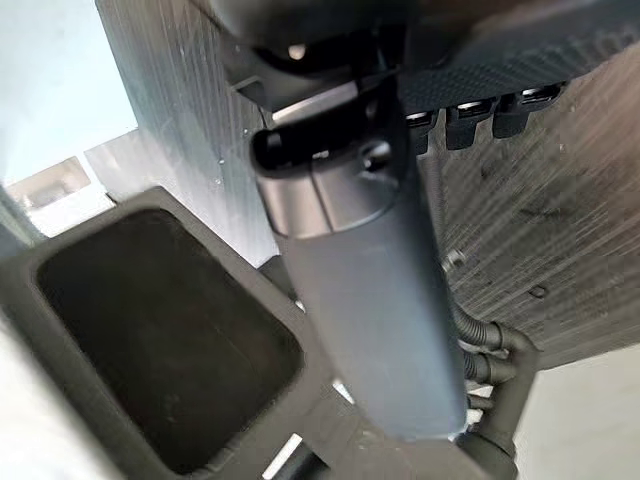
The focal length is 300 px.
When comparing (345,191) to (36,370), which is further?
(36,370)

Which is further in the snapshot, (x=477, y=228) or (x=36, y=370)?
(x=477, y=228)

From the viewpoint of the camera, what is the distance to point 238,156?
1.024m

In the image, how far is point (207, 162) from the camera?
1143 mm

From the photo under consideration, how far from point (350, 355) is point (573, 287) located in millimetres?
725

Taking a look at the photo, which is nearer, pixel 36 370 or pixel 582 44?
pixel 582 44

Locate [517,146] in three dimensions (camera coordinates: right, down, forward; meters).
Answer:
(0.325, -0.165, 0.517)

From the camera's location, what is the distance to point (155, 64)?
3.340ft

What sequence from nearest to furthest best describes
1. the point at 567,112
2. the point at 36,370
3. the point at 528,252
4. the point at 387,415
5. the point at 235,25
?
1. the point at 235,25
2. the point at 387,415
3. the point at 36,370
4. the point at 567,112
5. the point at 528,252

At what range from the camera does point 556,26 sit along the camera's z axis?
43 mm

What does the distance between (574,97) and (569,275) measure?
0.334 metres

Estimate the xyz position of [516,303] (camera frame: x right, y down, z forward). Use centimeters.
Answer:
(43.5, 13.8, 69.7)

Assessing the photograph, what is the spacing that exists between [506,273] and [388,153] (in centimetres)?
74.2

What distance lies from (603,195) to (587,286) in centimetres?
19.4

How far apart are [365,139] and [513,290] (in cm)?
77.2

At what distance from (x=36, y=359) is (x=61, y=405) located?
36 mm

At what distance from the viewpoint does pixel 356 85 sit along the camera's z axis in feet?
0.151

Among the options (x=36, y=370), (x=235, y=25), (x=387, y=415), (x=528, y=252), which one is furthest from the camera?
(x=528, y=252)

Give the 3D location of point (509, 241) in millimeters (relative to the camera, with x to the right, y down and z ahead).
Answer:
(376, -4, 626)

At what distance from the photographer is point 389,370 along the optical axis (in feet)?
0.191

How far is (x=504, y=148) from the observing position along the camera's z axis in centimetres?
53.2

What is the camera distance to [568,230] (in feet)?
1.784

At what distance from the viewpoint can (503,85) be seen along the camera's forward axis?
0.064 metres
